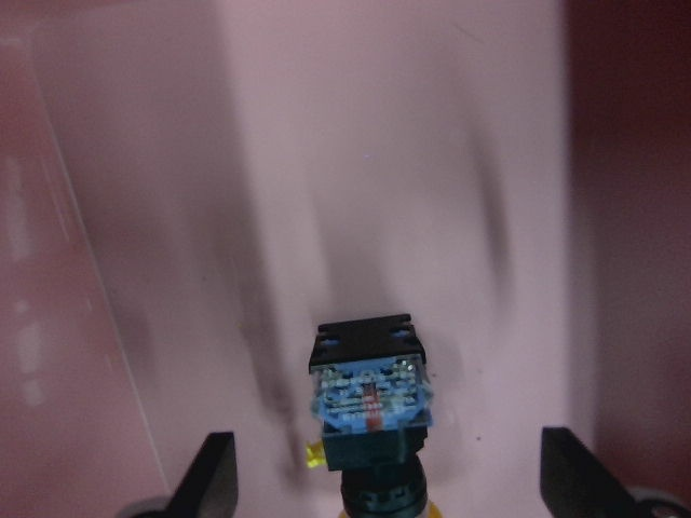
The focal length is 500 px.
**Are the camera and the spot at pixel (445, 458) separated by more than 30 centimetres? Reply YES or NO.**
NO.

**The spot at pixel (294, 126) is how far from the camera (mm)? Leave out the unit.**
148

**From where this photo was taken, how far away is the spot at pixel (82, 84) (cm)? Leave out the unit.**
14.5

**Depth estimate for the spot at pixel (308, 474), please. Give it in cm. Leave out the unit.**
19.0

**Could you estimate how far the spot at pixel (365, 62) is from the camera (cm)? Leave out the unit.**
14.2

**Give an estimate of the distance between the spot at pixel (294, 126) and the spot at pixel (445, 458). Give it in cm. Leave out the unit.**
13.0

